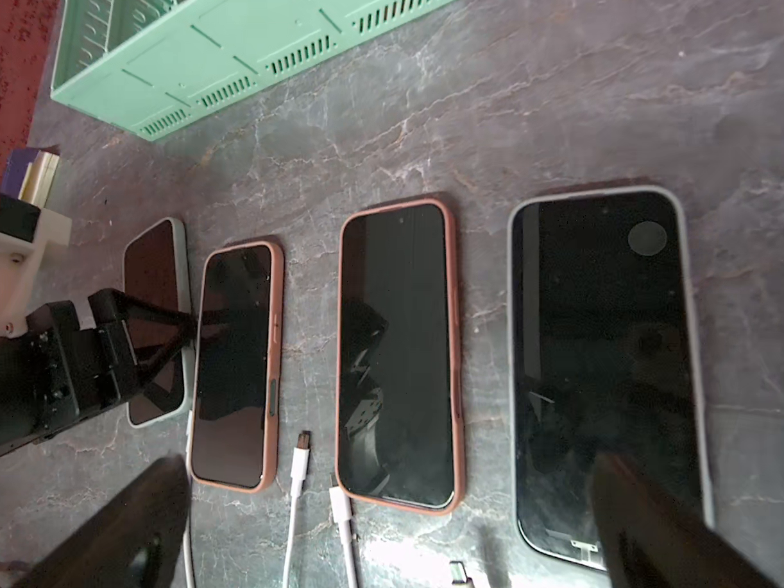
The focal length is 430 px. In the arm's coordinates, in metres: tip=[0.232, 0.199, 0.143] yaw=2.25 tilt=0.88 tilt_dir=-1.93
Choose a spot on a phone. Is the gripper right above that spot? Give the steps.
Phone: at (397, 392)
Where the gripper would land: (530, 423)
Error right in the image: about -0.070 m
Error up in the image: about 0.010 m
Image right, in the arm's axes = (cos(yaw), sin(yaw)) = (cos(2.25), sin(2.25)) = (-0.628, 0.778)
Image up, in the arm's axes = (-sin(yaw), cos(yaw)) = (-0.778, -0.628)
Move = error right * image right + error up * image up = -0.070 * (-0.628, 0.778) + 0.010 * (-0.778, -0.628) = (0.036, -0.061) m
New position = tip + move = (0.232, 0.199) + (0.036, -0.061) = (0.268, 0.138) m
Distance to move = sqrt(0.036^2 + (-0.061)^2) = 0.071 m
Lined up (within 0.02 m)? 0.071 >= 0.02, so no
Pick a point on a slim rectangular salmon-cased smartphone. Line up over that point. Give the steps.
Slim rectangular salmon-cased smartphone: at (234, 416)
Where the gripper would land: (530, 423)
Error right in the image: about -0.194 m
Error up in the image: about -0.008 m
Image right, in the arm's axes = (cos(yaw), sin(yaw)) = (cos(2.25), sin(2.25)) = (-0.628, 0.778)
Image up, in the arm's axes = (-sin(yaw), cos(yaw)) = (-0.778, -0.628)
Move = error right * image right + error up * image up = -0.194 * (-0.628, 0.778) + (-0.008) * (-0.778, -0.628) = (0.128, -0.146) m
New position = tip + move = (0.232, 0.199) + (0.128, -0.146) = (0.360, 0.053) m
Distance to move = sqrt(0.128^2 + (-0.146)^2) = 0.194 m
Lined up already (within 0.02 m)? 0.194 >= 0.02, so no
